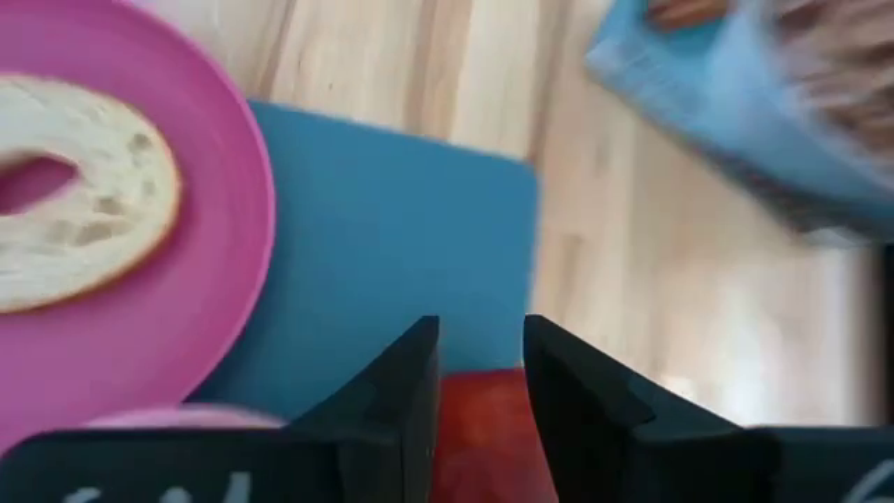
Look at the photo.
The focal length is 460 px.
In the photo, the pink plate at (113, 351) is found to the left of the gripper.
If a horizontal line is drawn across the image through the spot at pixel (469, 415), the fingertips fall above it.
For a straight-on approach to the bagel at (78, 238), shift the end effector 6.0 inches left and 0.0 inches up.
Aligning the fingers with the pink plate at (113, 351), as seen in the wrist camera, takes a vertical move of 1.8 inches down.
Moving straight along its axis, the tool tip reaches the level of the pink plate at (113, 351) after 2.5 inches.
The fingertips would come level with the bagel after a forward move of 2.7 inches.
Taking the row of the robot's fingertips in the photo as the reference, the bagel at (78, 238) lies above it.
